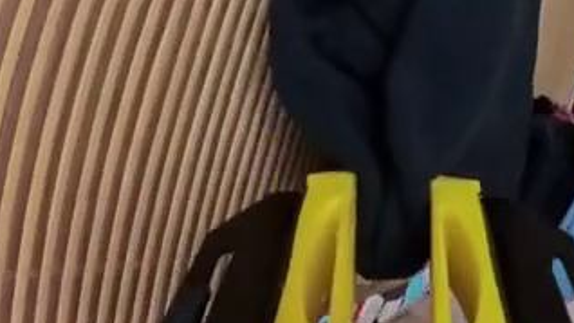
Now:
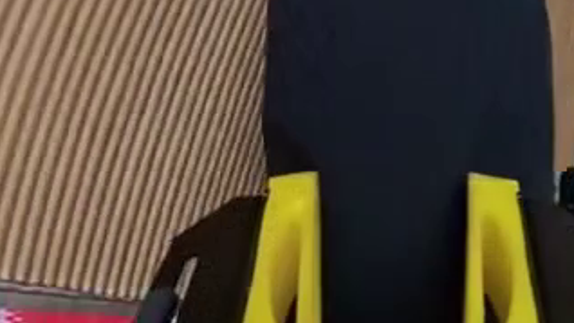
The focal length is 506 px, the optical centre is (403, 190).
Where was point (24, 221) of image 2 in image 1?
[32, 292]
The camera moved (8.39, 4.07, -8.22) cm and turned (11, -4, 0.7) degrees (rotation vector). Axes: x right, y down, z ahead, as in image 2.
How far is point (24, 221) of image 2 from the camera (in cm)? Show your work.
Same point in image 1: (32, 292)
Lens distortion: too large to triangulate
Depth ≈ 20.6 cm
